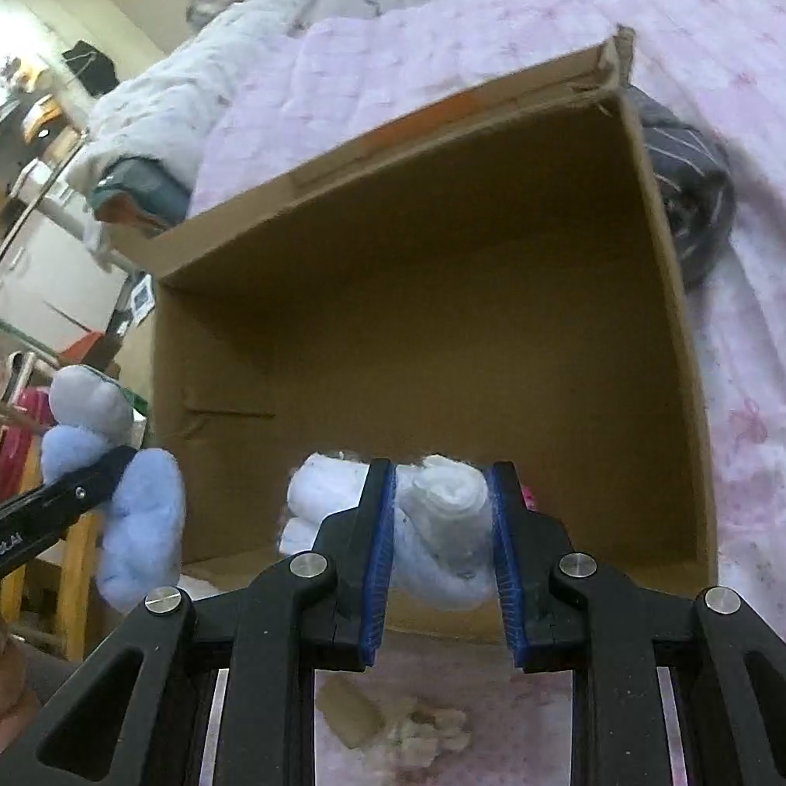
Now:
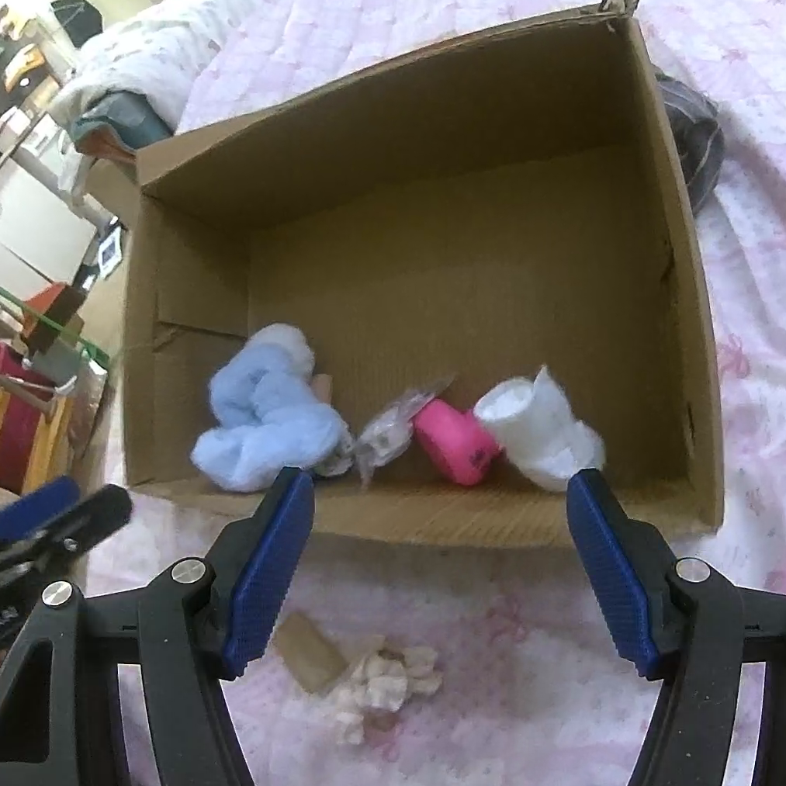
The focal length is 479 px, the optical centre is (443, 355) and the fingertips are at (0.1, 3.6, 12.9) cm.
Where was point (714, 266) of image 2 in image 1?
[729, 323]
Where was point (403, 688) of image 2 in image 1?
[434, 748]
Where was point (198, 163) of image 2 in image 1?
[211, 256]
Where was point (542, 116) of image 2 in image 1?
[547, 193]
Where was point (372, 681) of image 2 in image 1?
[405, 742]
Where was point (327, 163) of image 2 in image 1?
[340, 249]
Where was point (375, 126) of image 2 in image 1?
[382, 216]
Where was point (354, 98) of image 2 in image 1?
[360, 187]
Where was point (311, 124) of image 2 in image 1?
[321, 212]
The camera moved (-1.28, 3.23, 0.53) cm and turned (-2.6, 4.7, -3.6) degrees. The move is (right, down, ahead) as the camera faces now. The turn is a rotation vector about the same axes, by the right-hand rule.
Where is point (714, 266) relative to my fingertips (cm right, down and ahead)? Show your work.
In image 1: (729, 323)
Lens distortion: too large to triangulate
Depth ≈ 23.7 cm
Right of the camera ≈ 15.4 cm
Down from the camera ≈ -5.1 cm
Offset = (right, down, depth) - fingertips = (15.4, -5.1, 23.7) - (0.1, 3.6, 12.9) = (15.3, -8.7, 10.8) cm
Between the fingers? no
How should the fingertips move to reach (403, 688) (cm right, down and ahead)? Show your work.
In image 1: (434, 748)
Lens distortion: noticeable, but triangulation still works here
Without the rotation = (434, 748) rotated by (2.6, -4.7, 3.6) degrees = (372, 713)
Shift in x = 372 - 403 = -31 px
Pixels from centre = 372 - 443 = -71 px
Depth = (focal length · move right - pixels from centre · move ahead) / shift = (479 · (-1.28) - (-71) · 0.53) / (-31) = (-613.12 - (-37.63)) / (-31) = -575.49 / (-31) = 18.6 cm
Right of the camera ≈ -1.9 cm
Down from the camera ≈ 15.8 cm
Offset = (right, down, depth) - fingertips = (-1.9, 15.8, 18.6) - (0.1, 3.6, 12.9) = (-2.0, 12.2, 5.7) cm
Between the fingers? no
